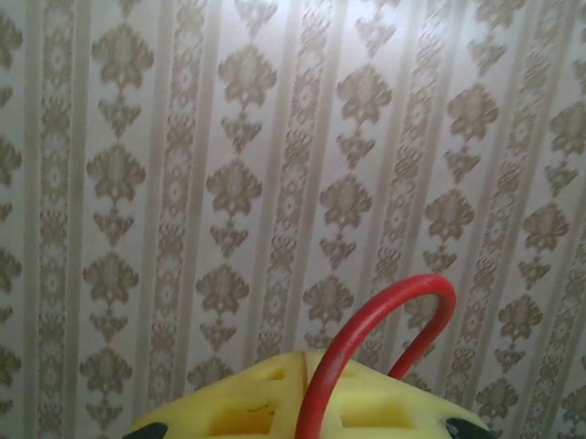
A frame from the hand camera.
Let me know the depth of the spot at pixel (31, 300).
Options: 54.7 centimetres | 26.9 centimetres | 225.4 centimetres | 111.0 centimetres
54.7 centimetres
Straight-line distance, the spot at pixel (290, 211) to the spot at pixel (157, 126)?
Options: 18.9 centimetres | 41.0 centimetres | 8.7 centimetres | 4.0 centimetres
18.9 centimetres
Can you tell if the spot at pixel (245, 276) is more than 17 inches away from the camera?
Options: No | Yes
Yes
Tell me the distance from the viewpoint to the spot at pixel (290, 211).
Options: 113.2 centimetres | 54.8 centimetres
54.8 centimetres
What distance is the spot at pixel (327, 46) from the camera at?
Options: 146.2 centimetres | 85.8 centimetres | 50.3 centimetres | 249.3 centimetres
50.3 centimetres
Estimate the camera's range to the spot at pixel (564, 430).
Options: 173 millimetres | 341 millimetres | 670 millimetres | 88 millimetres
670 millimetres
